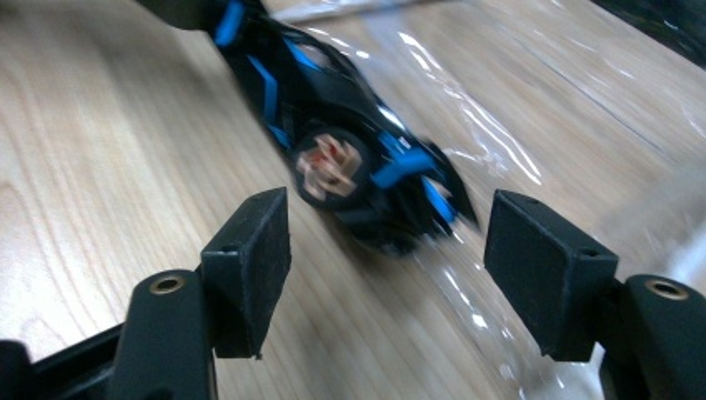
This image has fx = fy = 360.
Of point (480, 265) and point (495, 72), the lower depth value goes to point (480, 265).
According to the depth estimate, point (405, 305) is 13.7cm from the camera.
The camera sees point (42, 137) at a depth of 15.3cm.
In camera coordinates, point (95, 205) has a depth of 13.9cm.
